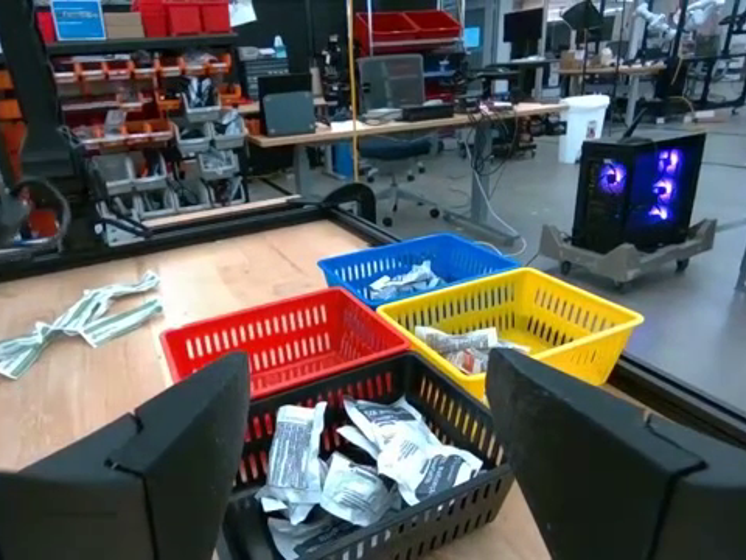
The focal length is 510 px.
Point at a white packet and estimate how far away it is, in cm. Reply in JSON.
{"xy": [355, 500], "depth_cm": 25.2}
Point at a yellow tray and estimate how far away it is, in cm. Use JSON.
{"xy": [572, 327], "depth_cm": 38.8}
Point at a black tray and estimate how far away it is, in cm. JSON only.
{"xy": [431, 523], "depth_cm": 23.9}
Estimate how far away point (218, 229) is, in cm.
75.8
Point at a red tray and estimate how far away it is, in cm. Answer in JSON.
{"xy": [310, 335], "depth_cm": 42.2}
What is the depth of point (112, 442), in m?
0.065
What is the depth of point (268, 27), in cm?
479.5
